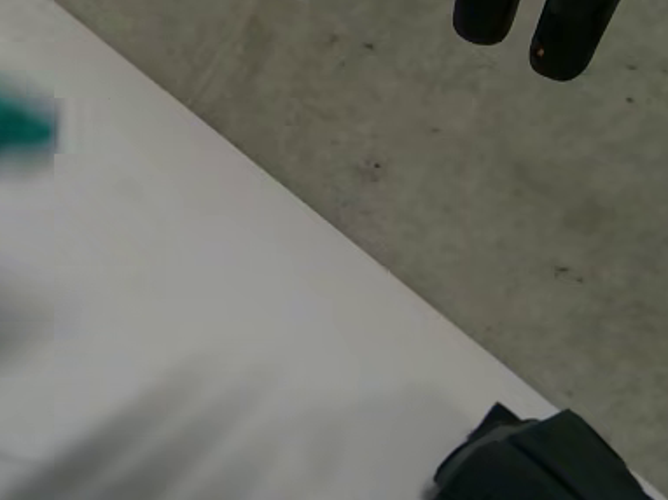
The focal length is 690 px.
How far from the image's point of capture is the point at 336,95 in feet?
2.30

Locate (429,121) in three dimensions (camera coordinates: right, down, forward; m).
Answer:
(0.091, -0.125, 0.679)

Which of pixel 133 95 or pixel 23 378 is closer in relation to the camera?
pixel 23 378

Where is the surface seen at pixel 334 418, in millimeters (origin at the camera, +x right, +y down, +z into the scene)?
(0, 100, 413)

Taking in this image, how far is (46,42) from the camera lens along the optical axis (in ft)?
2.10

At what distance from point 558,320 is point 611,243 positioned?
8.7 centimetres

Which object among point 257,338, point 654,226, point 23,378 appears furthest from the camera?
point 654,226

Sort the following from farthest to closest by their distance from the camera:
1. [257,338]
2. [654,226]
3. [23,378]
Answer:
[654,226] → [257,338] → [23,378]

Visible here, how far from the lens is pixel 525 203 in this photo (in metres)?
0.67

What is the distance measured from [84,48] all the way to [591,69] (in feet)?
1.63

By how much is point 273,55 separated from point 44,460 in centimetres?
53.9

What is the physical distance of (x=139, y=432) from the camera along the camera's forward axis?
301 mm

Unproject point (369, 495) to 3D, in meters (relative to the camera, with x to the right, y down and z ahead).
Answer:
(0.019, 0.131, 0.375)

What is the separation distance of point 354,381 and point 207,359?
0.12 meters

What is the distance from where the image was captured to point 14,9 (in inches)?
25.94

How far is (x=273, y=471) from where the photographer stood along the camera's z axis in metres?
0.34

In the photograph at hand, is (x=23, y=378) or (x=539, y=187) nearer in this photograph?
(x=23, y=378)

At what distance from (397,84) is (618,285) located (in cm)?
27.9

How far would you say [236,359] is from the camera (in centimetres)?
39.6

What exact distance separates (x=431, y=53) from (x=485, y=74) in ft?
0.18

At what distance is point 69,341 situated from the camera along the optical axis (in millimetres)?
318

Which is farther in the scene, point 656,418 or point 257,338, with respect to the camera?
point 656,418

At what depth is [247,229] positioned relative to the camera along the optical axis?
567 millimetres
